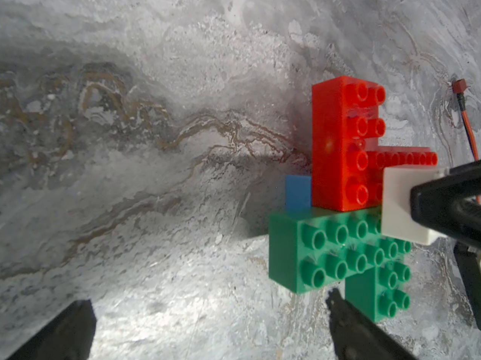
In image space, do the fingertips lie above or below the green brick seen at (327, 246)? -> The fingertips appear below the green brick seen at (327, 246) in the image.
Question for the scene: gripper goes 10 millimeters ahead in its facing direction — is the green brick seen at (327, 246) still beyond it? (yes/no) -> yes
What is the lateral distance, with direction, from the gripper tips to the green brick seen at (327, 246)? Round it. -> It's 5 centimeters right.
